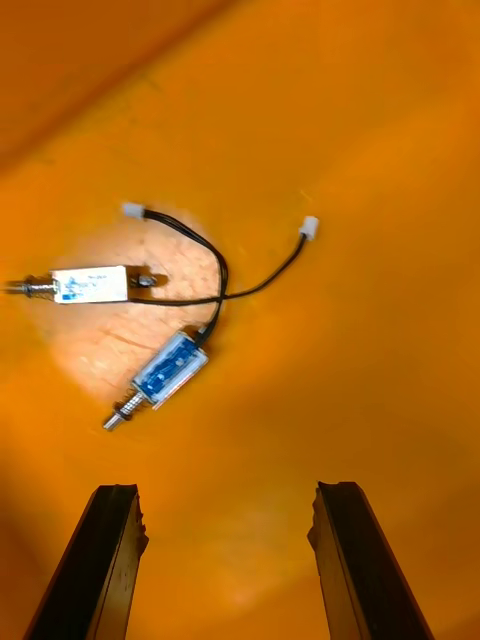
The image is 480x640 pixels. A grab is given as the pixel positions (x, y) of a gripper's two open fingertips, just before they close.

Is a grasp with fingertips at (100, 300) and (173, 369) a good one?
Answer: No

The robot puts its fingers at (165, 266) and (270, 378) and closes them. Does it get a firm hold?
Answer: No

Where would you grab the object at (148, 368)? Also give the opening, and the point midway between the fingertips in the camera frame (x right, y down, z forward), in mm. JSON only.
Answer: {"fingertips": [[142, 330], [207, 398]], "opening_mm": 38, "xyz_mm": [-23, 22, 160]}

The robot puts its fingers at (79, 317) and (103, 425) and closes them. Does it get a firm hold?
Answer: No

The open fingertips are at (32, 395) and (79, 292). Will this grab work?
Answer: No

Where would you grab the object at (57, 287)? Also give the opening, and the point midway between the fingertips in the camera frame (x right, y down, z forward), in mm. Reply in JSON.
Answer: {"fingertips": [[86, 241], [91, 327]], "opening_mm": 35, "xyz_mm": [-58, -10, 161]}

